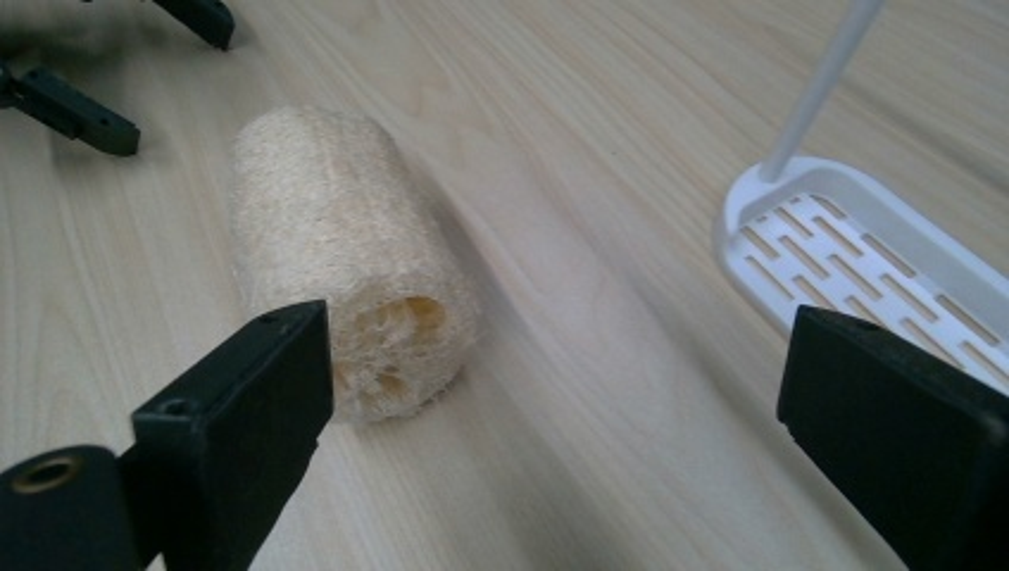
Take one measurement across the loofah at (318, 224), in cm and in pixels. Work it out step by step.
Physical span ≈ 10.1 cm
Edges: (261, 117), (417, 408)
Span in pixels = √((417 - 261)² + (408 - 117)²) = 330 px
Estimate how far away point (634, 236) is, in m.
0.203
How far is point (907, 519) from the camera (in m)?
0.068
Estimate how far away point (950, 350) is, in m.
0.172
